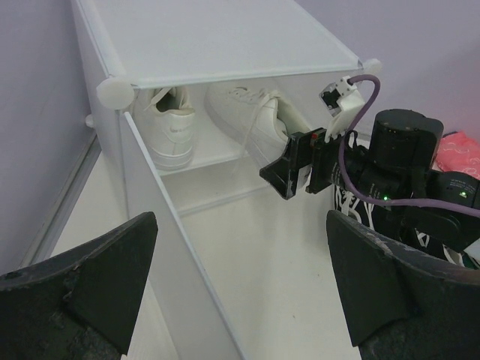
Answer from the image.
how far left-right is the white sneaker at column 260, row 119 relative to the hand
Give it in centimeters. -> right: 2.9
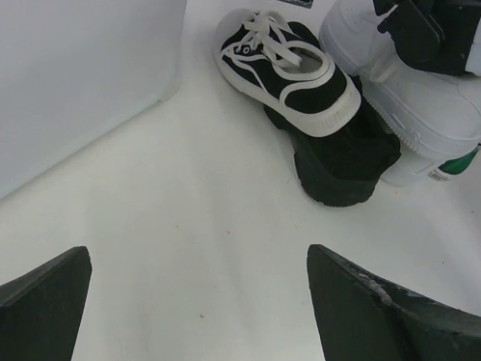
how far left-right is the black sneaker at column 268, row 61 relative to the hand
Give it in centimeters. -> right: 8.2
